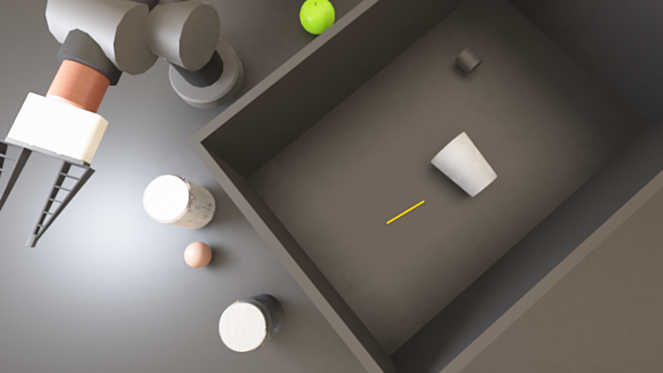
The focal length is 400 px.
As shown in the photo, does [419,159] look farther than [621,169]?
Yes

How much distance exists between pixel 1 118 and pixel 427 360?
33.72 inches

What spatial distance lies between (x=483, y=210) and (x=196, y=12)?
0.531 metres

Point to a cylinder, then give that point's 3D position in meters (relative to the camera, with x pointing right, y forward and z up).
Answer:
[468, 61], at (0.236, 0.690, 0.215)

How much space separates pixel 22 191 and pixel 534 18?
3.184 feet

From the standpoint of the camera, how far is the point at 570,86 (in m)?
0.702

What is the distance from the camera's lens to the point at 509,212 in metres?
0.667

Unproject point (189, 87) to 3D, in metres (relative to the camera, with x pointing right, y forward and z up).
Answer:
(-0.250, 0.709, 0.174)

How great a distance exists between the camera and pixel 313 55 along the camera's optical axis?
1.680 feet

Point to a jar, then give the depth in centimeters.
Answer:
(251, 323), 53.6 centimeters

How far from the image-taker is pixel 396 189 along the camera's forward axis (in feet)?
2.248

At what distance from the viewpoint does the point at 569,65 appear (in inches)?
27.94

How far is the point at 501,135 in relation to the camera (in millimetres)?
693

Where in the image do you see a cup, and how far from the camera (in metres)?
(465, 165), 0.621 metres

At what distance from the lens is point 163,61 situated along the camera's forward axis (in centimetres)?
76.1

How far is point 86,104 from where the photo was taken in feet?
1.691

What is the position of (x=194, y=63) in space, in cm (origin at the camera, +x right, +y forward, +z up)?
(-20.1, 59.3, 18.2)

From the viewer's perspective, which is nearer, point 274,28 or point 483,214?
point 483,214

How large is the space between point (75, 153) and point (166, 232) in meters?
0.231
